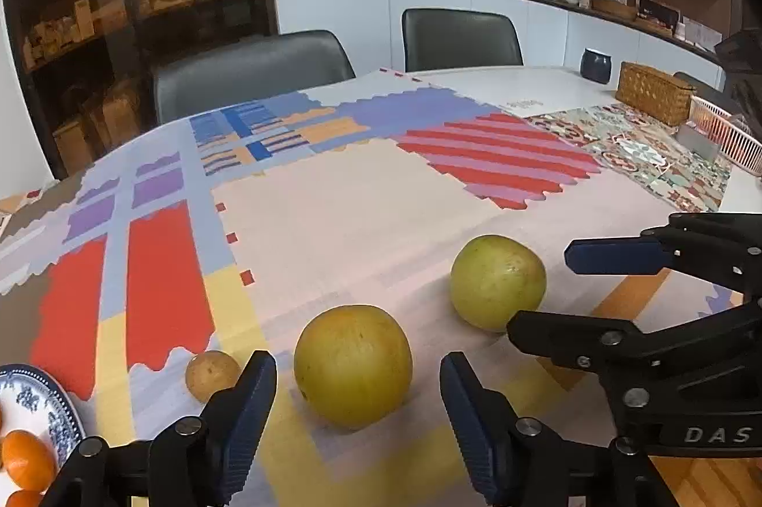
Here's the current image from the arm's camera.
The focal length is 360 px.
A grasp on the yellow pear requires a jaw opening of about 4.6cm.
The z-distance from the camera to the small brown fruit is 14.4cm.
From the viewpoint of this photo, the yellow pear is 12.3cm away.
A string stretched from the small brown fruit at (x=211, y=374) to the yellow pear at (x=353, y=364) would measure 6.8cm.
